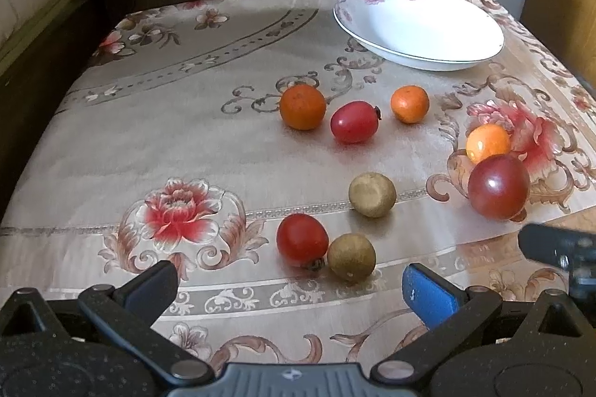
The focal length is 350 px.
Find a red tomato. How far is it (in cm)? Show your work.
Pixel: (355, 120)
Endpoints: (330, 122), (378, 122)
Size in pixels = 378 - 330 = 48 px
Actual size ~ 3.4 cm
Depth = focal length * actual size / size in pixels = 350 * 3.4 / 48 = 24.8 cm
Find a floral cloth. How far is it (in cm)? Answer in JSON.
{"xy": [169, 153], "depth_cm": 25.4}
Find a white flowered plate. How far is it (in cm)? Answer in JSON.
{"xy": [415, 25], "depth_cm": 35.5}
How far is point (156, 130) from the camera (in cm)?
27.0
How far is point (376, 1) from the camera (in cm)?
36.9
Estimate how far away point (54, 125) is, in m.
0.28
